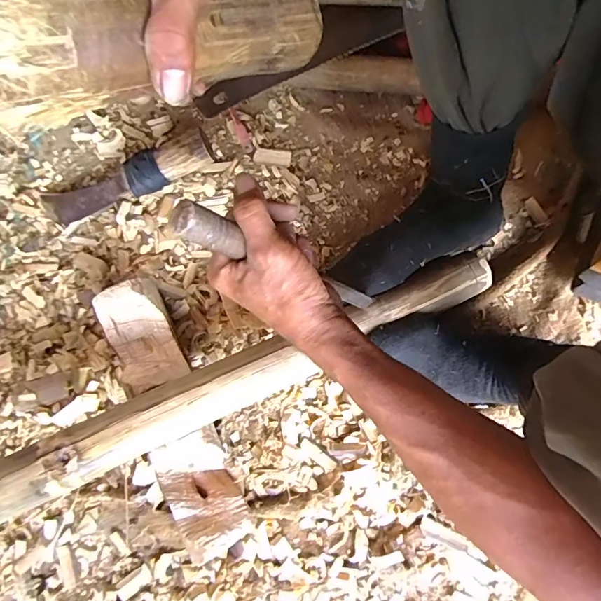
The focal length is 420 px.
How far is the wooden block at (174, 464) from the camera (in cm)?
46.7
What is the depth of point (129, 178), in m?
0.511
